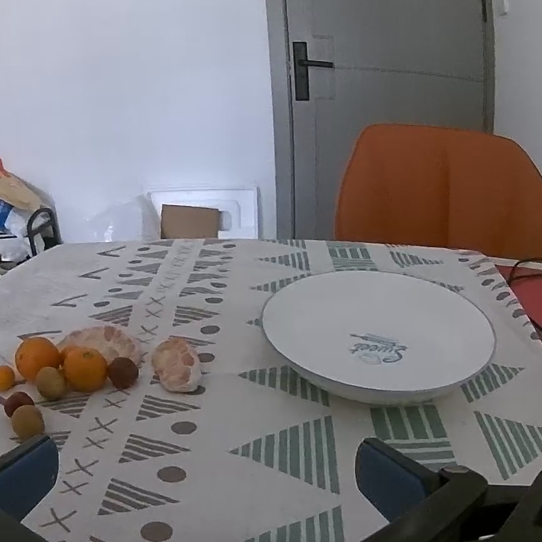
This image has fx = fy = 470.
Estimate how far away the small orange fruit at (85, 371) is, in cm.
40.4
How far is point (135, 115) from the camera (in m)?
1.769
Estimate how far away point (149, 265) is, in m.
0.623
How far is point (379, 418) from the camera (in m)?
0.326
